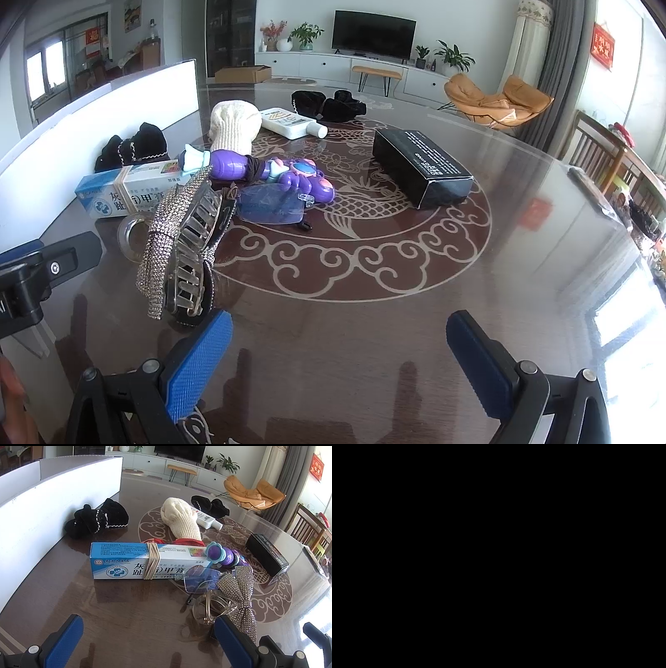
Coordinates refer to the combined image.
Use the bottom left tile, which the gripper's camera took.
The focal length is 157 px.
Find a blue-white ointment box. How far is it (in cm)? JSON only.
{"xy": [141, 565], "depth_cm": 16.5}
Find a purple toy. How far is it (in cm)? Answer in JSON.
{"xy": [223, 555], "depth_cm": 16.0}
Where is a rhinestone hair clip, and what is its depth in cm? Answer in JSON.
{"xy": [240, 590], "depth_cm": 13.3}
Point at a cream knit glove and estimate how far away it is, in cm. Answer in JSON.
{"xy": [181, 519], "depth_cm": 25.0}
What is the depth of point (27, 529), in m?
0.144
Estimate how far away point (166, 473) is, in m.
2.387
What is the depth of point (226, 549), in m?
0.178
